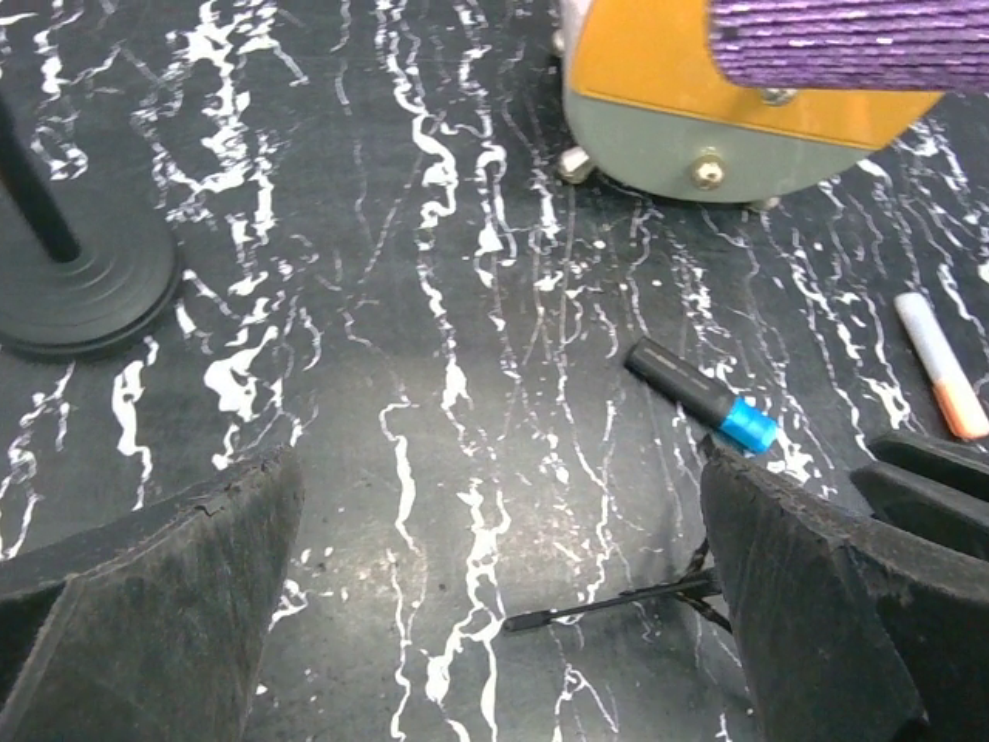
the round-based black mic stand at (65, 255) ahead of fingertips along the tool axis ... 19.1 cm
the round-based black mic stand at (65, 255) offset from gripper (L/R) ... left 23.3 cm
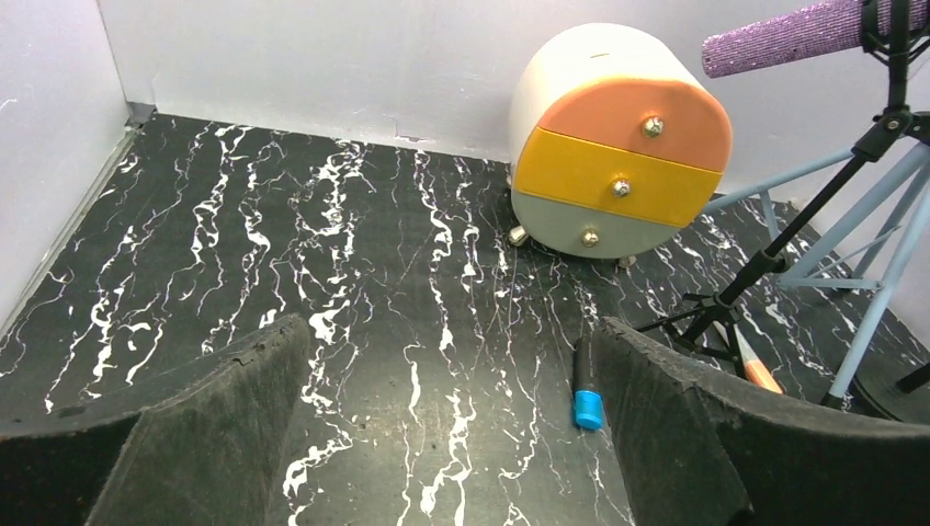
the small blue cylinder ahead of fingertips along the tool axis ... 10.8 cm
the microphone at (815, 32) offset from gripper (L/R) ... right 27.7 cm
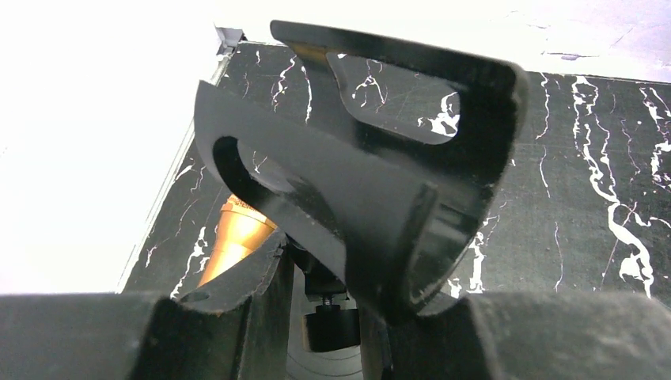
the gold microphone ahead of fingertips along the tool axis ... 6.0 cm
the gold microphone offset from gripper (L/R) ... left 5.9 cm
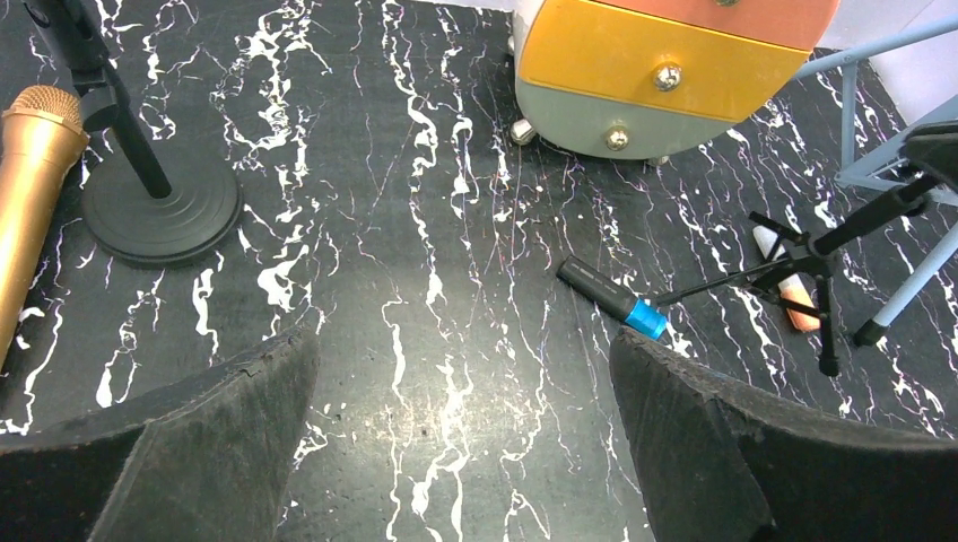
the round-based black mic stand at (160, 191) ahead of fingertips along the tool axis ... 19.6 cm
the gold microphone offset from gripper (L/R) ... left 30.3 cm
